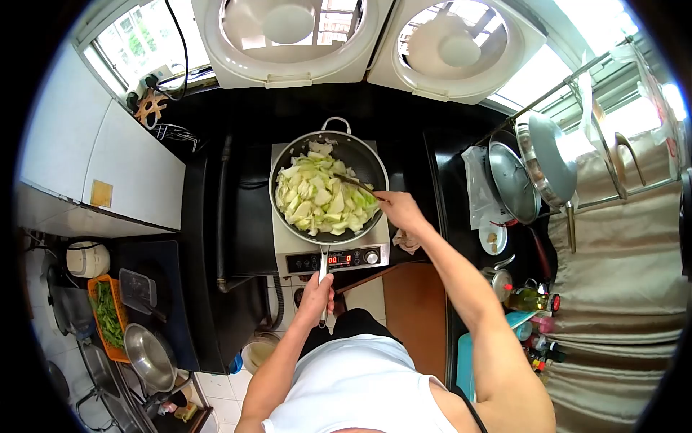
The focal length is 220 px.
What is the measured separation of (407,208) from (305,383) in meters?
0.402

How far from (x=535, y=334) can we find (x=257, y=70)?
124.3 cm

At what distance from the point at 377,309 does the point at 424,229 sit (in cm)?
111.0

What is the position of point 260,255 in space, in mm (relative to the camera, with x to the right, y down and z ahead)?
(-499, 161, 1057)

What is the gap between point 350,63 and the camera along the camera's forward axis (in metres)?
0.370

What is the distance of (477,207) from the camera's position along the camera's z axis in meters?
0.713

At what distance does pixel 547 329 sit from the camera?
55.7 centimetres

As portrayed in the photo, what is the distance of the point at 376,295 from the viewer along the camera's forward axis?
142.2 centimetres

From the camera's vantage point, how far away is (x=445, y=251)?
0.411m

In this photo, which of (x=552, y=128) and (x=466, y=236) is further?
(x=466, y=236)

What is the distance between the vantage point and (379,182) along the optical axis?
665 mm

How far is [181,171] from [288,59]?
471 mm

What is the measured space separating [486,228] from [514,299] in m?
0.321

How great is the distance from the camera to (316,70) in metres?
0.392

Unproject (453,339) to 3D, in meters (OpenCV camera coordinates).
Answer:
(0.335, 0.406, 0.654)

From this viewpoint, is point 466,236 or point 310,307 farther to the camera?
point 466,236

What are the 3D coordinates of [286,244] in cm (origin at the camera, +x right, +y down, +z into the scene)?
(-20.9, 6.0, 61.9)

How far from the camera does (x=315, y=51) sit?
0.377 metres

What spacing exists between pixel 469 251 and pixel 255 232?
3.387 ft

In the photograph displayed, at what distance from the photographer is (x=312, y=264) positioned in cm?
64.6
